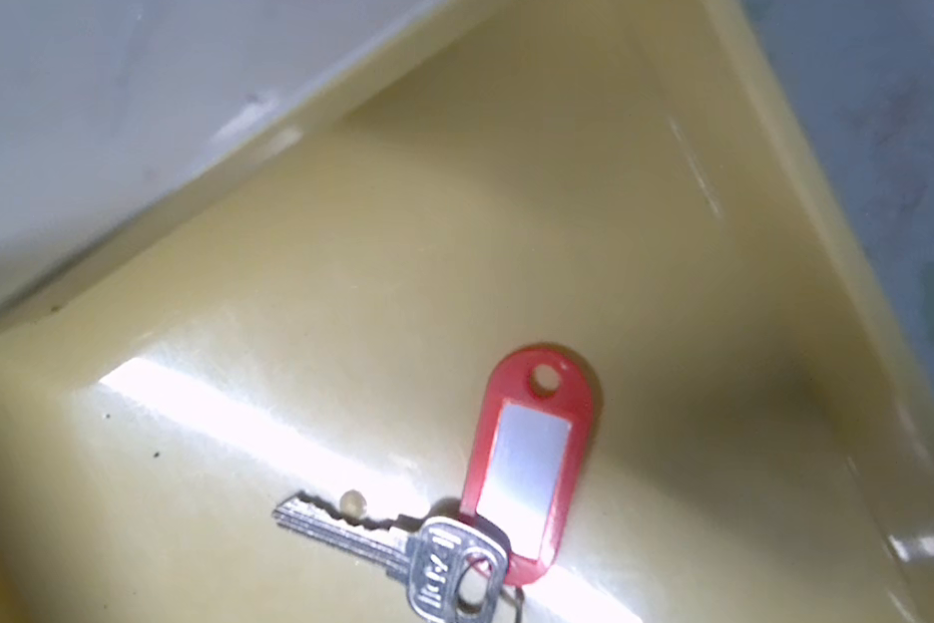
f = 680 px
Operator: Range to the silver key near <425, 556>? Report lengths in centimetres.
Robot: 15.0 cm.
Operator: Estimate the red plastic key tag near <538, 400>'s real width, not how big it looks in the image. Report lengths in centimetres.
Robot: 2.2 cm.
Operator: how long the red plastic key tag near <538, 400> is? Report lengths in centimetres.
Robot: 4.0 cm.
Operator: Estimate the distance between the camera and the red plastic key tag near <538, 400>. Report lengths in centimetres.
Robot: 14.2 cm.
